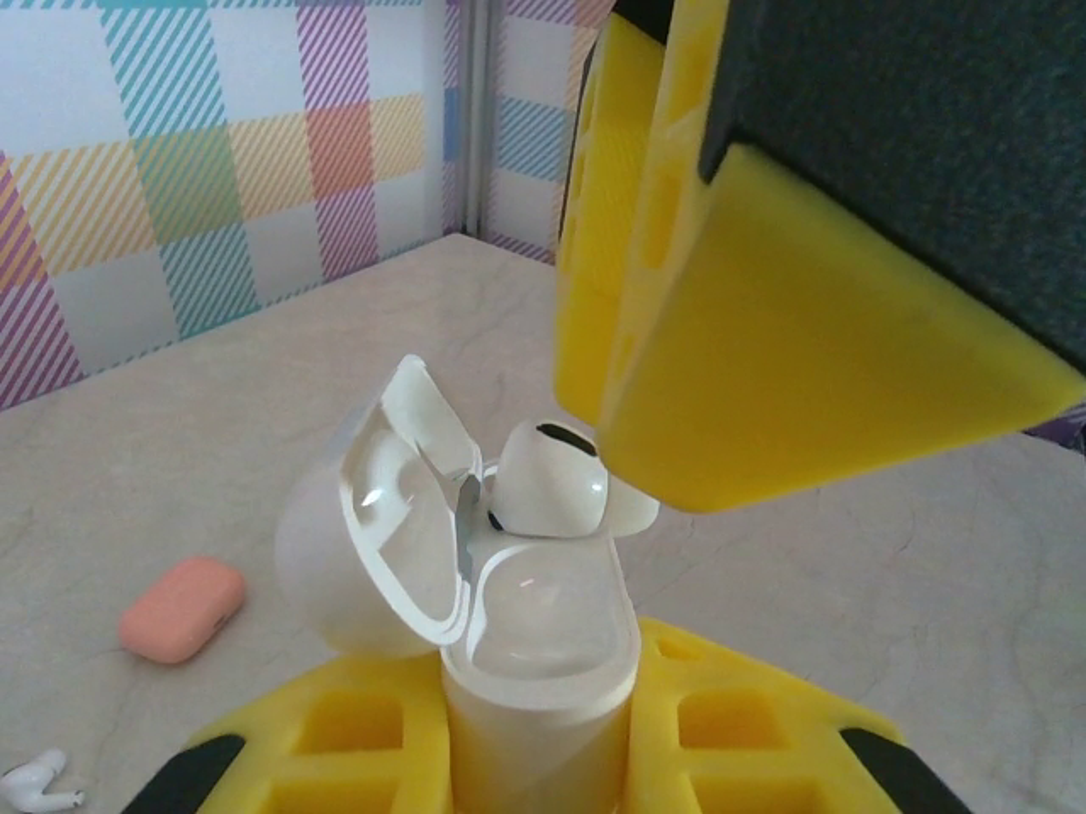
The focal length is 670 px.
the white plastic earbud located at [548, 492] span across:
1.5 cm
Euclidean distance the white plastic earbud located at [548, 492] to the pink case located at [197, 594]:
33.5 cm
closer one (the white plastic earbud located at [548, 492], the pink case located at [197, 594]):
the white plastic earbud
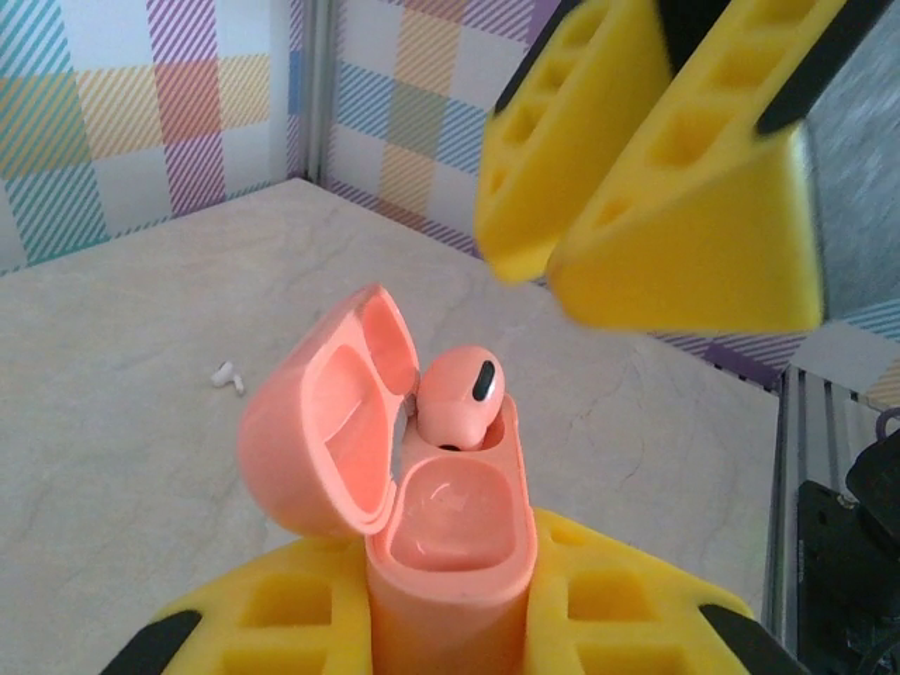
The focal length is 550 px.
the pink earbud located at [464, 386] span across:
1.4 cm
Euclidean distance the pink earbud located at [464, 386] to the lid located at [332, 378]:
2.7 cm
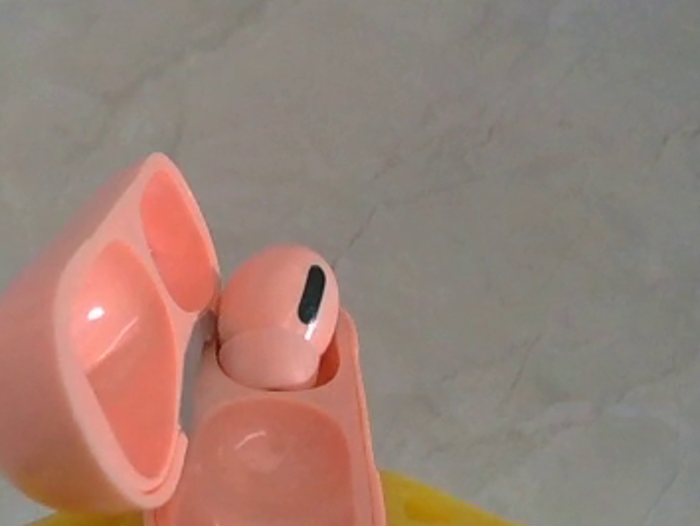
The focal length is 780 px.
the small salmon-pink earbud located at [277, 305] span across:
1.5 cm
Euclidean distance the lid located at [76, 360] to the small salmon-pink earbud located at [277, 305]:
3.7 cm
